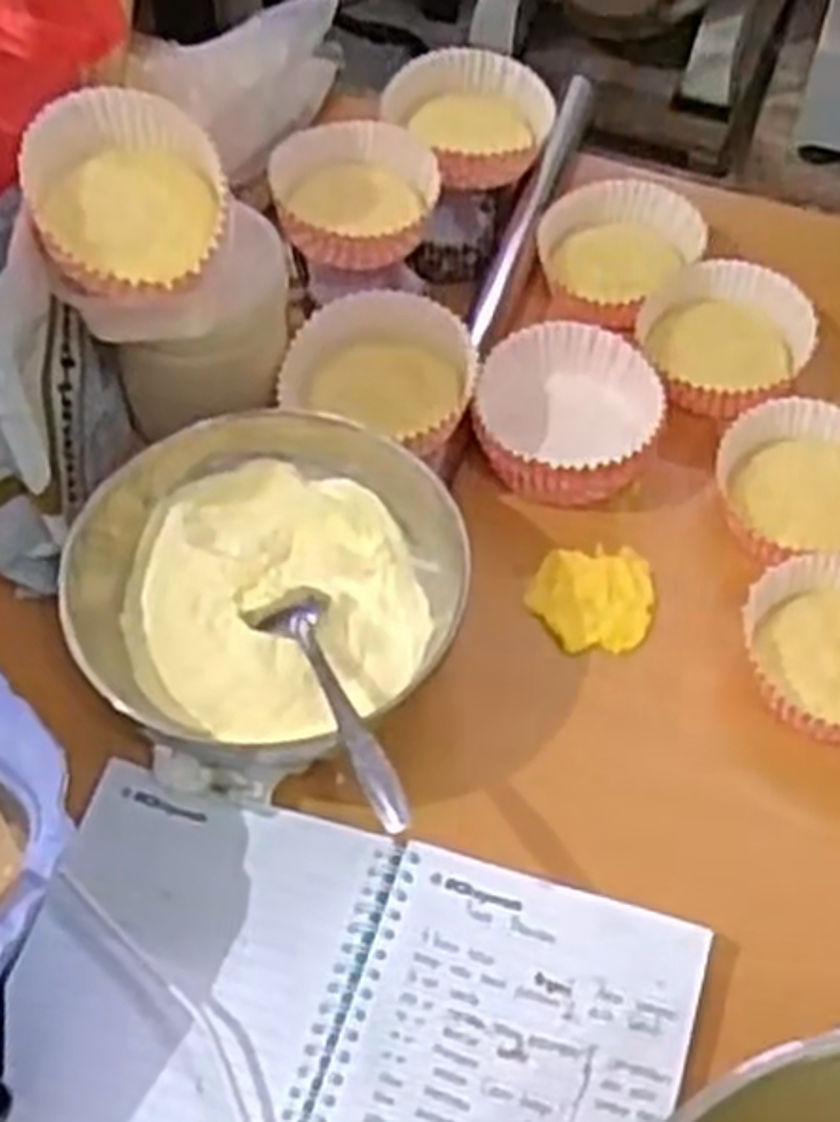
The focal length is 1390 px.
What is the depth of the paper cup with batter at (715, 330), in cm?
74.1
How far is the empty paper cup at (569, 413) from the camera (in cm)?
71.4
